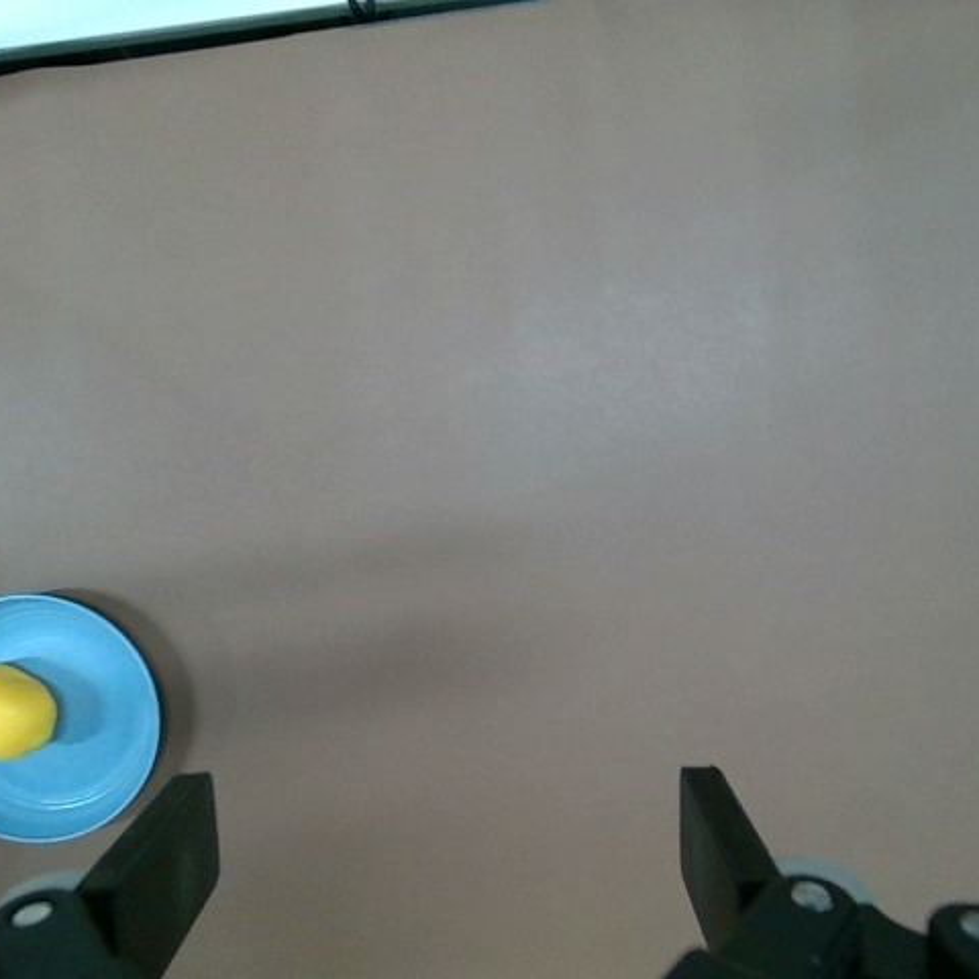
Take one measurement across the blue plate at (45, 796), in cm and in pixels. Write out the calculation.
Actual size ≈ 19.6 cm
Edge pixels: (33, 596), (33, 841)
Apparent size = 841 - 596 = 245 px
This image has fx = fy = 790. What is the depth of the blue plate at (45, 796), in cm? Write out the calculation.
Distance = focal length × actual size / apparent size = 790 × 19.6 / 245 = 63.2 cm
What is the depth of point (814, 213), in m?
0.606
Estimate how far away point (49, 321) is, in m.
0.621
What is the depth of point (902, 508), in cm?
62.0
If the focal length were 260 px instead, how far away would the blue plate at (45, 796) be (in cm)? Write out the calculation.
Distance = focal length × actual size / apparent size = 260 × 19.6 / 245 = 20.8 cm
